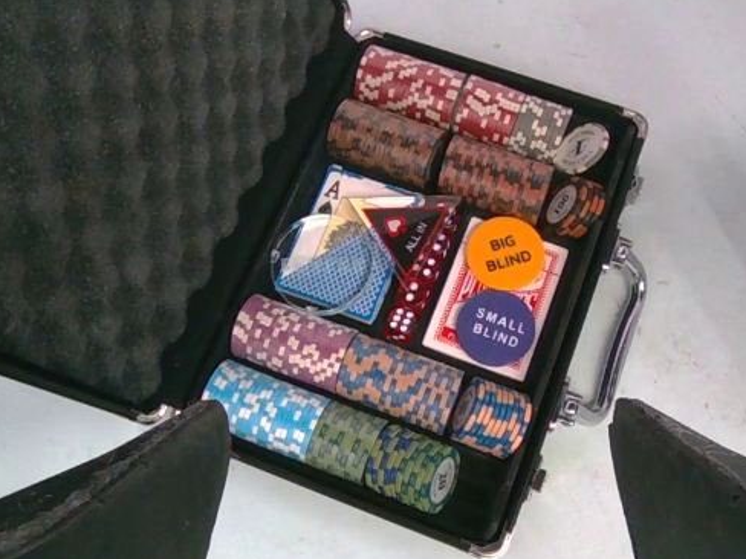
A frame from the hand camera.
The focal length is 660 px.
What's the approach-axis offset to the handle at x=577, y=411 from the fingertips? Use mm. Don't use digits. One hundred thirty-two millimetres.
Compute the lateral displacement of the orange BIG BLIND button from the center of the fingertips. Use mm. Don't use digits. Right fifty-two millimetres.
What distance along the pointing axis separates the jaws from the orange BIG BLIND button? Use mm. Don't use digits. Two hundred twenty-four millimetres.
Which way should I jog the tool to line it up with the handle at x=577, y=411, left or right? Right.
